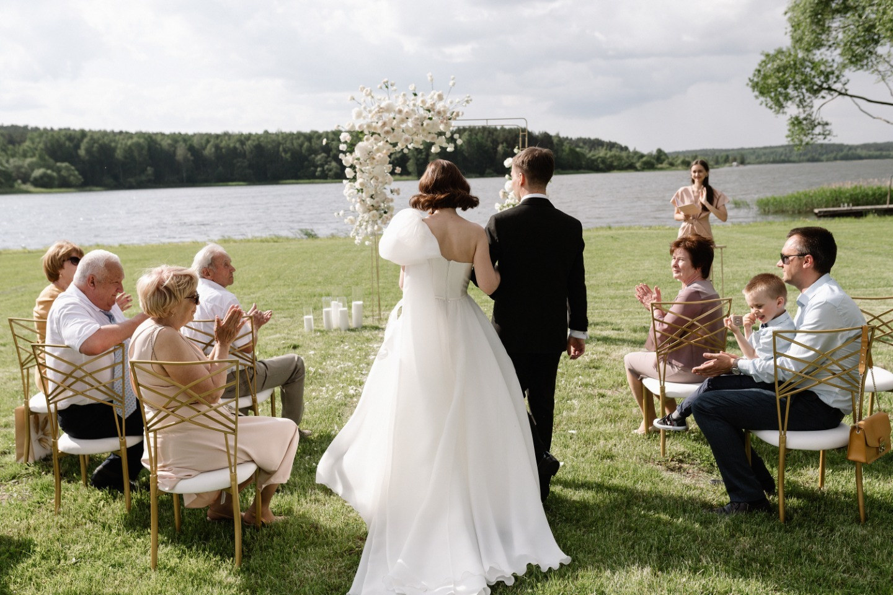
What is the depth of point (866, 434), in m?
3.764
